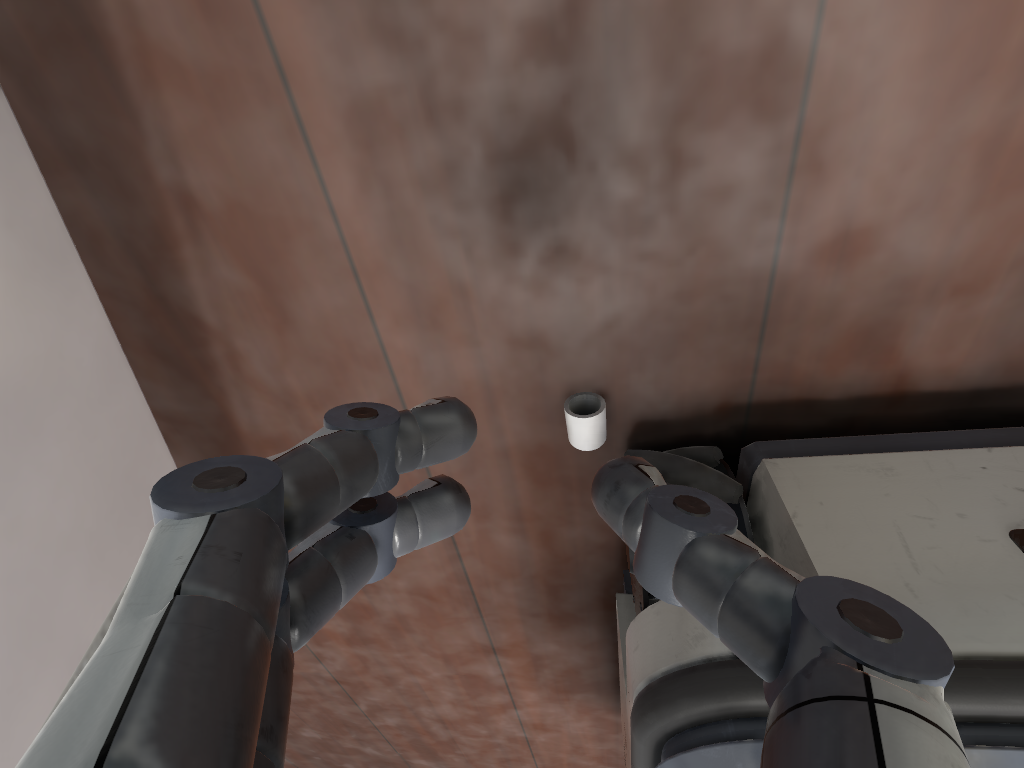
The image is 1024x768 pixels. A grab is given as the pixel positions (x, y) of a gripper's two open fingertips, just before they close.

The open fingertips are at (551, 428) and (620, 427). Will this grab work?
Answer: Yes

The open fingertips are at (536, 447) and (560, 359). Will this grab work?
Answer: No

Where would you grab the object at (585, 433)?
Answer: [[551, 416], [619, 411]]

